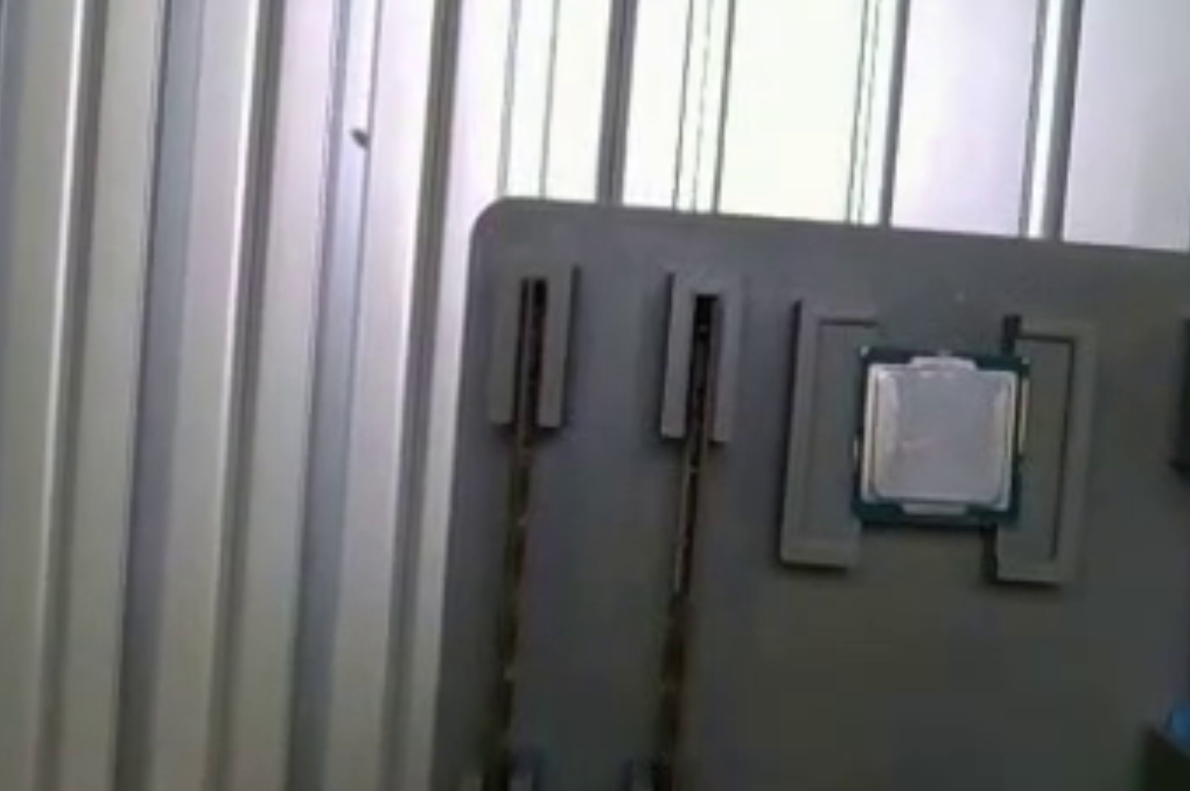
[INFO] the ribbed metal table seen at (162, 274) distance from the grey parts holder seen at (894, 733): 19 centimeters
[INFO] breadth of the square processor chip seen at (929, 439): 3 centimeters
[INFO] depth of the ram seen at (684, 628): 30 centimeters
